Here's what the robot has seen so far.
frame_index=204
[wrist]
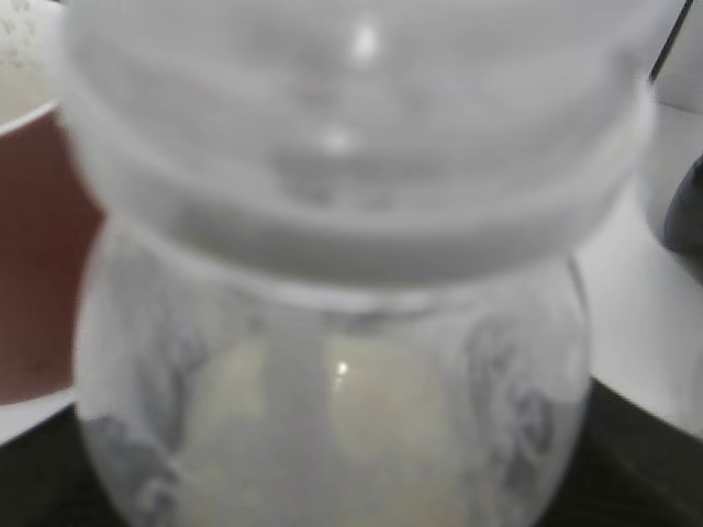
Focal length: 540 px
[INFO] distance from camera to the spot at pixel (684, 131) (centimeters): 27.4
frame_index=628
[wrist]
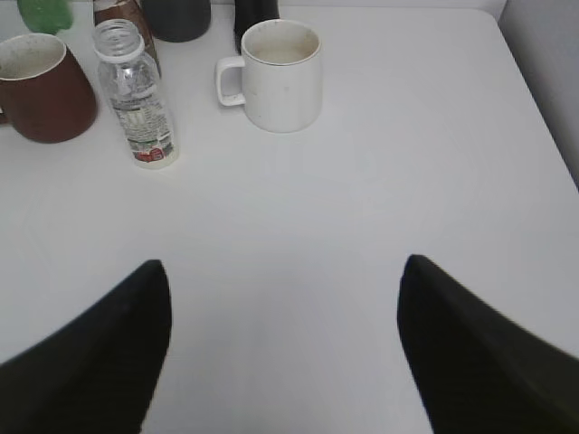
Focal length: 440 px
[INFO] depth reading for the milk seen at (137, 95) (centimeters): 38.6
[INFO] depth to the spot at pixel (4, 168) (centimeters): 44.9
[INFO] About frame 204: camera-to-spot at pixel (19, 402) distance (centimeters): 14.6
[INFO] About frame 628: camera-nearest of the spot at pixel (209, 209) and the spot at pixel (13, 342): spot at pixel (13, 342)
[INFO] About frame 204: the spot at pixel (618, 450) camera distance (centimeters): 6.8
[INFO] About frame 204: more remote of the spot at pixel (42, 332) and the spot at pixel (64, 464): spot at pixel (42, 332)
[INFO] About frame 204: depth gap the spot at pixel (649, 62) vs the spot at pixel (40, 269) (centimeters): 16.4
